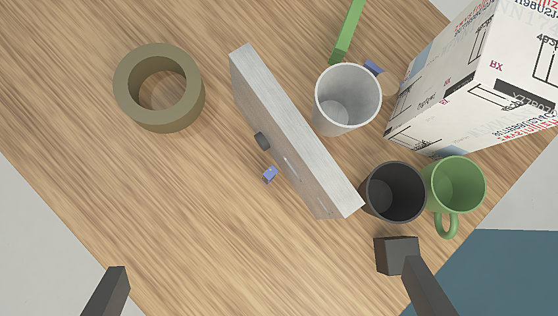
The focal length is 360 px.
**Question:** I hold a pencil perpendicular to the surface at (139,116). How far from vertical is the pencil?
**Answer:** 1 deg

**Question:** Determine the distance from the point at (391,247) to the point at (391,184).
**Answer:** 0.093 m

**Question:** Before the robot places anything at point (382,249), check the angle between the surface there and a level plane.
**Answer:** 89 deg

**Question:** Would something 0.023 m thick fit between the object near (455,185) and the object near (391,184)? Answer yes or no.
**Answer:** No

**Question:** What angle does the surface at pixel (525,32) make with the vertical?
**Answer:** 90 deg

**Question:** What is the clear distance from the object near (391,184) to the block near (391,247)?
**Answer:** 0.024 m

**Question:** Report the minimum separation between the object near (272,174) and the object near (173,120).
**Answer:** 0.128 m

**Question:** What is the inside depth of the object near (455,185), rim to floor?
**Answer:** 0.066 m

